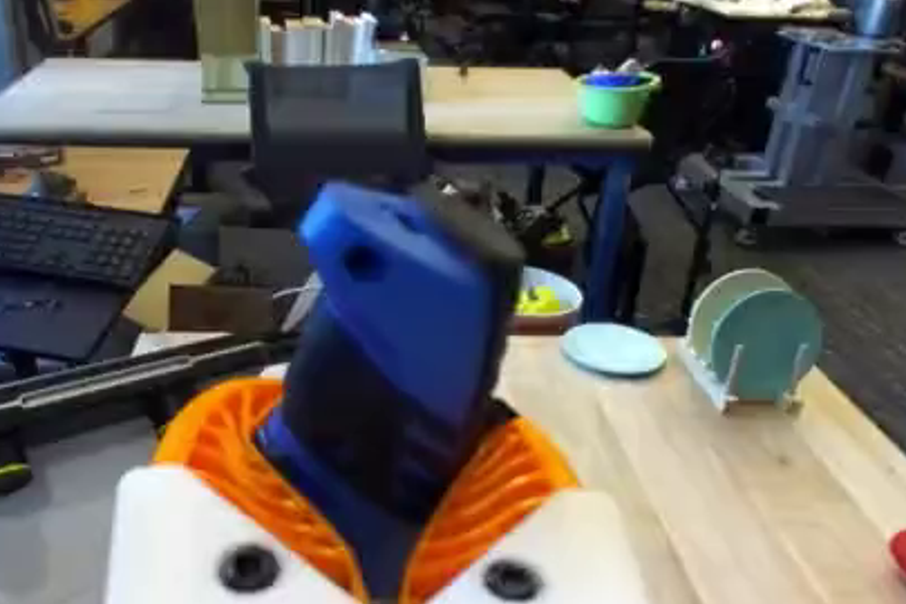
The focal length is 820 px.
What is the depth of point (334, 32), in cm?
221.4
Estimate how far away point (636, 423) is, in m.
0.81
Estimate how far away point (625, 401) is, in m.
0.85
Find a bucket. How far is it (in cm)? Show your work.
Location: (614, 95)
Edge pixels: (578, 99), (647, 99)
Apparent size = 647 - 578 = 69 px
Real size ~ 20.0 cm
Distance = focal length * real size / apparent size = 820 * 20.0 / 69 = 237.7 cm
